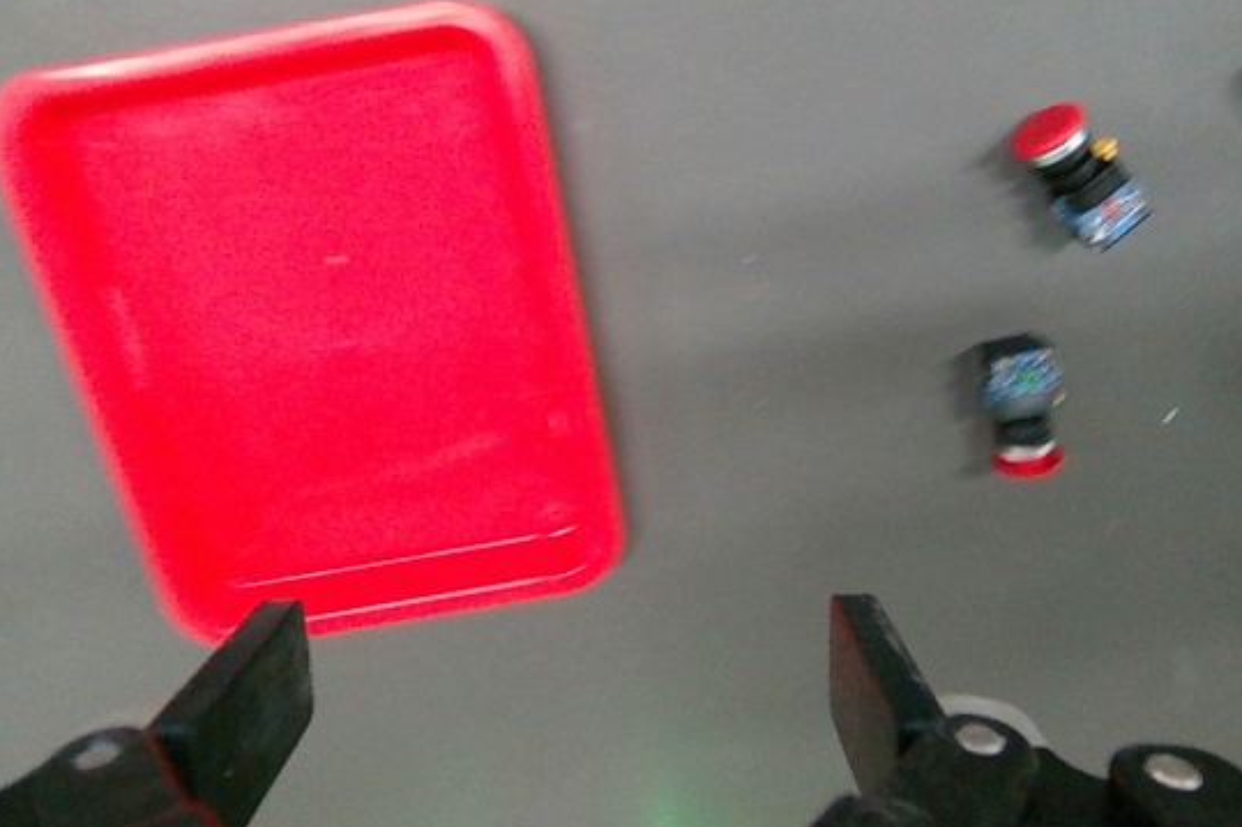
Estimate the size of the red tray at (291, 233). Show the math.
Physical size ≈ 33.3 cm
Opposite edges: (247, 36), (359, 624)
Size in the image = √((359 - 247)² + (624 - 36)²) = 599 px
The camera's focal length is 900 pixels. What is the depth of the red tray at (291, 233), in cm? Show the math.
Depth = focal length × physical size / size in the image = 900 × 33.3 / 599 = 50.0 cm
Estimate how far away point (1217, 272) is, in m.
0.508
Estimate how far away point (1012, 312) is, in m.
0.510
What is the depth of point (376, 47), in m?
0.441
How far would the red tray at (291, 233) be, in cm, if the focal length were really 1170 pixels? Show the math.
Depth = focal length × physical size / size in the image = 1170 × 33.3 / 599 = 65.0 cm
